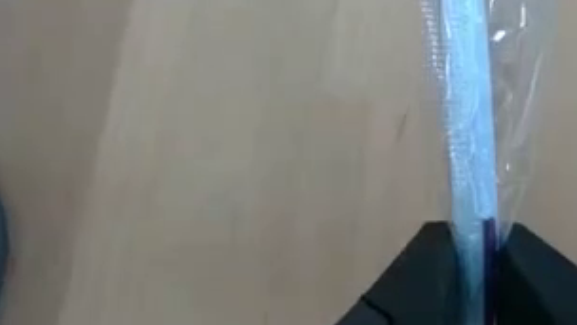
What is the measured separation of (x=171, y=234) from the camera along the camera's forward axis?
14.4 cm

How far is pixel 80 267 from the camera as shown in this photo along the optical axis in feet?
0.489

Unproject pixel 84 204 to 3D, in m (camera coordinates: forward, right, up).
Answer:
(0.149, -0.045, -0.009)

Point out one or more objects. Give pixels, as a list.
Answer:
- wrapped toothbrush (462, 80)

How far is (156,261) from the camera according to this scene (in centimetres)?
14.4

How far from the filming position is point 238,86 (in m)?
0.140

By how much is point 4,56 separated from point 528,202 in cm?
12.4

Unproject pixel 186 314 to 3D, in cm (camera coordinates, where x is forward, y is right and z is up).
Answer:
(14.2, -2.1, -3.3)

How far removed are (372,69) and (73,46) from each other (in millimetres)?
69

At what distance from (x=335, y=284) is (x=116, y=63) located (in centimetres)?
7.0

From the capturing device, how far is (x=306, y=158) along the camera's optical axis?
136 millimetres

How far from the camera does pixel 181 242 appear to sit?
0.143m

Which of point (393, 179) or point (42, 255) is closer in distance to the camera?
point (393, 179)

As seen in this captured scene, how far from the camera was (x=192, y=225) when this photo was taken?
14.2cm

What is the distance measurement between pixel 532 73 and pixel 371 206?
44mm

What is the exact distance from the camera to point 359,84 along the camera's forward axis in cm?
13.3

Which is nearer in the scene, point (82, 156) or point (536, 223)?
point (536, 223)
